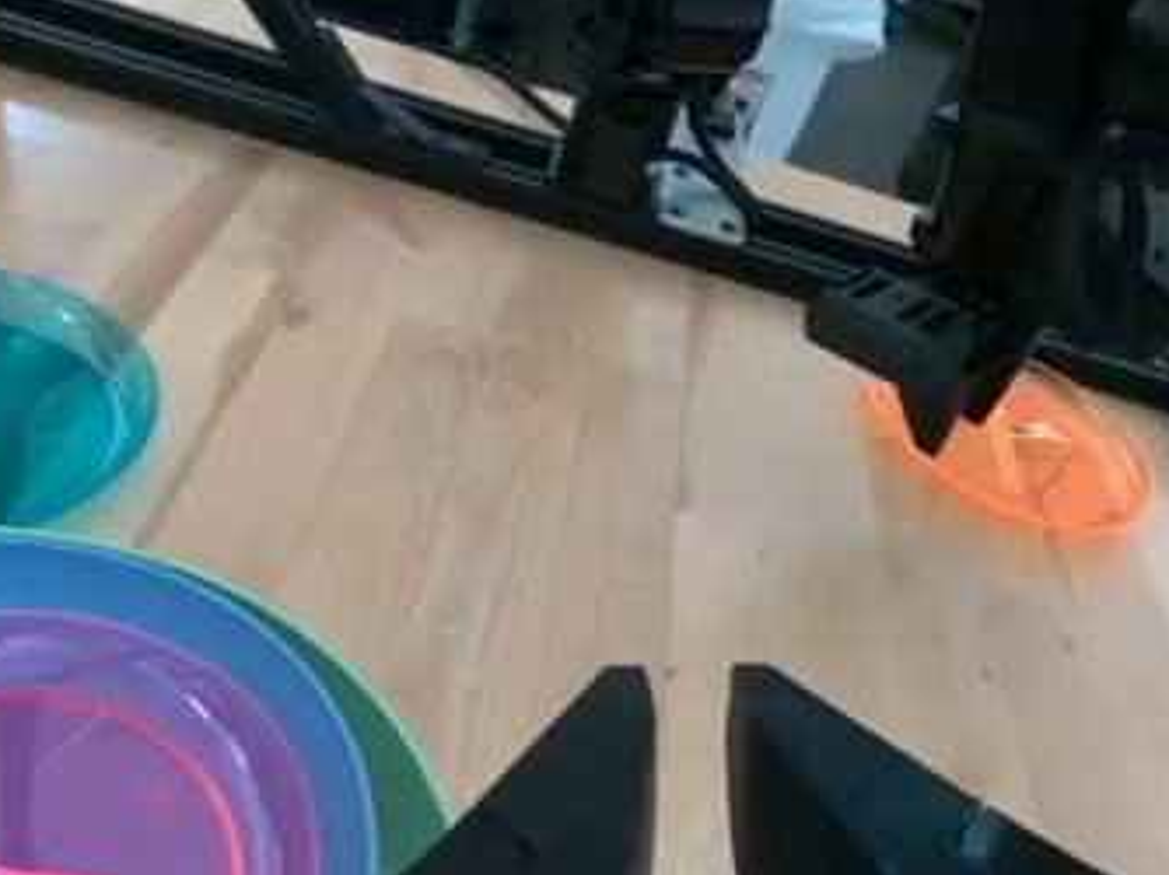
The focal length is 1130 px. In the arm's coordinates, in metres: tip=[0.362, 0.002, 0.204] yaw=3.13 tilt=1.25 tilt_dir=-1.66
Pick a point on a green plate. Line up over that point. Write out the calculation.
Green plate: pixel (407, 792)
Spot straight below the gripper: below the image
Offset right in the image ≈ -0.013 m
Offset up in the image ≈ 0.102 m
Image right, in the arm's axes = (cos(yaw), sin(yaw)) = (cos(3.13), sin(3.13)) = (-1.000, 0.012)
Image up, in the arm's axes = (-sin(yaw), cos(yaw)) = (-0.012, -1.000)
Move = offset right · image right + offset up · image up = -0.013 · (-1.000, 0.012) + 0.102 · (-0.012, -1.000) = (0.012, -0.102) m
Target = tip + move = (0.362, 0.002) + (0.012, -0.102) = (0.374, -0.100) m
Distance to move = √(0.012² + (-0.102)²) = 0.103 m
Lined up before moving (within 0.02 m)? 0.103 ≥ 0.02, so no
